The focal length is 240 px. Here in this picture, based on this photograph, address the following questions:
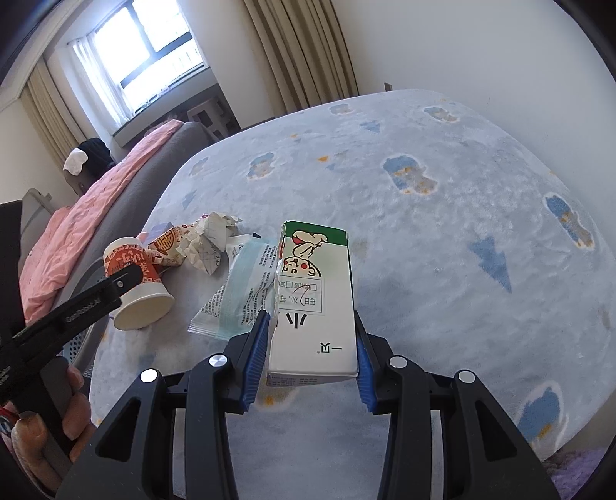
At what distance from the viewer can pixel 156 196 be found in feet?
2.207

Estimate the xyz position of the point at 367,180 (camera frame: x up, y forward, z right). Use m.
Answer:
(0.089, 0.258, 0.067)

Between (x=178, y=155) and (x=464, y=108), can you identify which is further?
(x=178, y=155)

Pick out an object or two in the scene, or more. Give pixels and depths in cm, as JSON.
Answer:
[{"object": "white carton", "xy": [312, 308], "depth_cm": 10.3}]

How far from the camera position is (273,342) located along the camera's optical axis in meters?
0.094

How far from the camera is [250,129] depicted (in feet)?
1.707

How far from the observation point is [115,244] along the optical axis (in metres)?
0.184

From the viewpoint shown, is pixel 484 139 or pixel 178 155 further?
pixel 178 155

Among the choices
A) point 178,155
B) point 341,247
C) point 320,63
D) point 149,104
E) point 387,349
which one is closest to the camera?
point 387,349

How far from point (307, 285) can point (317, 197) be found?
17.5cm

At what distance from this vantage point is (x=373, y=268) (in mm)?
186

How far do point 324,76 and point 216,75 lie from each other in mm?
882

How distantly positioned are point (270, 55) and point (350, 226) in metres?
1.786

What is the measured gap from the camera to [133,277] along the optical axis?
0.503 feet

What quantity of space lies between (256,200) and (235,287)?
16.3cm

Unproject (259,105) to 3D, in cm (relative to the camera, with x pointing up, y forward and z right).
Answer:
(128.6, 168.2, -41.8)

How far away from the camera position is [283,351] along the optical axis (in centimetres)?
9.1

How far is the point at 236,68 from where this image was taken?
1.379 m
